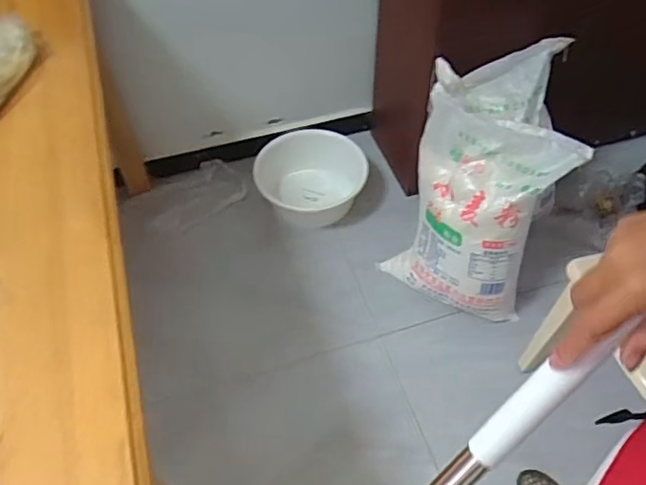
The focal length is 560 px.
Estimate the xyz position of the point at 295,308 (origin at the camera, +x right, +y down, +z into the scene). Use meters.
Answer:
(-0.080, 0.194, 1.621)

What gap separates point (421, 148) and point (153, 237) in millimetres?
849

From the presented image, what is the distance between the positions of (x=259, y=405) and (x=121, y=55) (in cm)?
104.1

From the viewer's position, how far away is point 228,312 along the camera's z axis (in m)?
1.584

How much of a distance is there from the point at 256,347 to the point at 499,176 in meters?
0.777

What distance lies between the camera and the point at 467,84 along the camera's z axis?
1.419 meters

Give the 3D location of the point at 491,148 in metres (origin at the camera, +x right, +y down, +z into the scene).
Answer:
(0.402, -0.224, 1.323)

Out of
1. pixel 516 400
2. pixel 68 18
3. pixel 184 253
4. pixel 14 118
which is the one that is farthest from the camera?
pixel 184 253

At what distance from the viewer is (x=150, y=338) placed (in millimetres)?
1471

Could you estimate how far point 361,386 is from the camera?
4.825 ft

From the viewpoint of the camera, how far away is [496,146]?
4.325 feet

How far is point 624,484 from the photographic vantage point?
378mm

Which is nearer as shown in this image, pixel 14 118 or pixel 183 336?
pixel 14 118

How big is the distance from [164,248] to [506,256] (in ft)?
3.224

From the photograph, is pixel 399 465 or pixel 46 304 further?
pixel 399 465

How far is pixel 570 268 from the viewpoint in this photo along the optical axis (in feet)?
3.798

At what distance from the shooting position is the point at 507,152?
131.3 centimetres

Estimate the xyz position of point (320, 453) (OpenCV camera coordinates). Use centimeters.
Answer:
(-0.6, 50.6, 133.2)

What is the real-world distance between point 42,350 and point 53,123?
45.5cm

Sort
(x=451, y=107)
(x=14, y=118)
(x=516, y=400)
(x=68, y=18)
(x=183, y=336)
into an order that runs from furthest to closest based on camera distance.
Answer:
1. (x=183, y=336)
2. (x=451, y=107)
3. (x=68, y=18)
4. (x=14, y=118)
5. (x=516, y=400)

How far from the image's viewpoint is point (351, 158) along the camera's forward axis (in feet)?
6.034

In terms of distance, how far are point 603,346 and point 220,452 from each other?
1104 mm
